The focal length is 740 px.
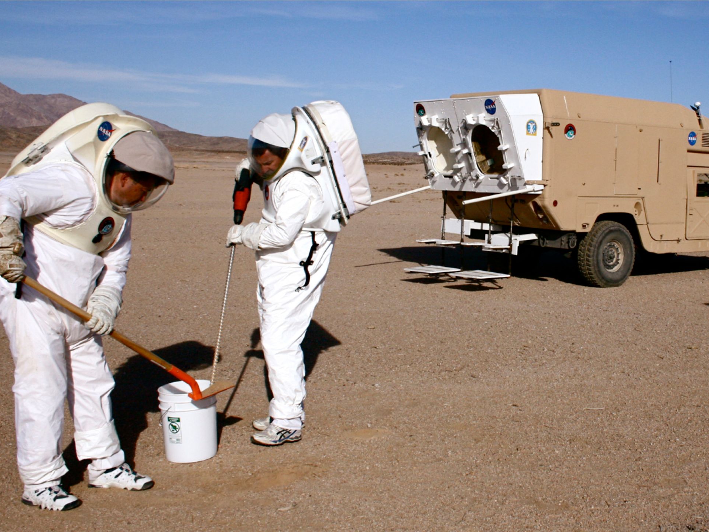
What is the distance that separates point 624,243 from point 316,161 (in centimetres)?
786

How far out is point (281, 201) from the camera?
4854mm

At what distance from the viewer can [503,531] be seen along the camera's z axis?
389 cm

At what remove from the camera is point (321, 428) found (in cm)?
534

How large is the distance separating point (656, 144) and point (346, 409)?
8.08 m

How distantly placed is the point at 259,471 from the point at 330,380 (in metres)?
1.93

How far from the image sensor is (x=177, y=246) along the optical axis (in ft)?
46.7

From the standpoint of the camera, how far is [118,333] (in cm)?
406

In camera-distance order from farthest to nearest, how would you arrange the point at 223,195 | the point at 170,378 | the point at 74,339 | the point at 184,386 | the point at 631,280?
1. the point at 223,195
2. the point at 631,280
3. the point at 170,378
4. the point at 184,386
5. the point at 74,339

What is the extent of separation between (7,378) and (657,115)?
32.7 ft

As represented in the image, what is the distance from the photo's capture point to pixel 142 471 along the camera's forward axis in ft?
14.8

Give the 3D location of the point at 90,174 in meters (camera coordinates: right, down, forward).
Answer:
(-1.40, -0.49, 3.88)

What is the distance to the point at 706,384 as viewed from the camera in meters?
6.58

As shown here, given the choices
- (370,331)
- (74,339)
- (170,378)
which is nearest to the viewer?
(74,339)

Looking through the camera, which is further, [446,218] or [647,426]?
[446,218]

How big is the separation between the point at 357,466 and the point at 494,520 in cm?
100

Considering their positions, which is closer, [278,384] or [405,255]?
[278,384]

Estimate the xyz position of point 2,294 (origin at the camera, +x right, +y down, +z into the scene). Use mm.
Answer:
(-1828, 147, 3801)

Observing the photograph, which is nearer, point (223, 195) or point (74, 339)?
point (74, 339)

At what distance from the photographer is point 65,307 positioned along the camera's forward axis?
374 cm

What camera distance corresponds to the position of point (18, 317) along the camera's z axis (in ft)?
12.2

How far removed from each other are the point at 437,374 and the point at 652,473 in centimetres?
238

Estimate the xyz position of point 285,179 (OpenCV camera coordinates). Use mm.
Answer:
(-461, -573, 4905)
